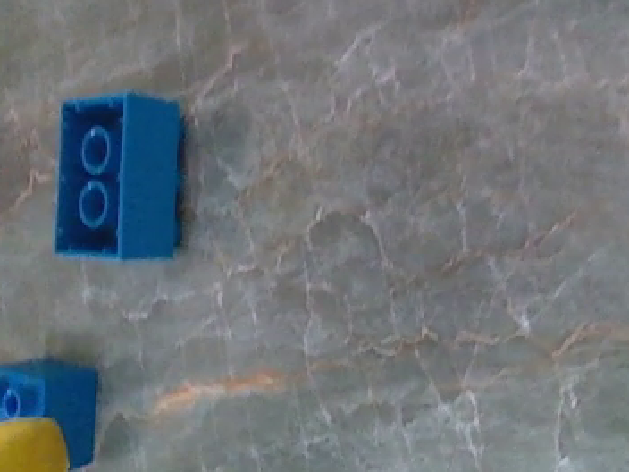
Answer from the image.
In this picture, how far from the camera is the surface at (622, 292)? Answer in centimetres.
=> The distance from the camera to the surface at (622, 292) is 14.2 centimetres.
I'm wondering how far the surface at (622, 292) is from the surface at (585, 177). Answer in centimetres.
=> The surface at (622, 292) lies at a distance from the surface at (585, 177) of about 2.6 centimetres.
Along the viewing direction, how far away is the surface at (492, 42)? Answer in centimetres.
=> In camera coordinates, the surface at (492, 42) has a depth of 16.0 centimetres.
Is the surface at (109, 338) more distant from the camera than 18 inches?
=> No
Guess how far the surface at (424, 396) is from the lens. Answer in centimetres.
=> Measured from the camera, the surface at (424, 396) is 17.2 centimetres away.
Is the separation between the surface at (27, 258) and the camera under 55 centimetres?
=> Yes
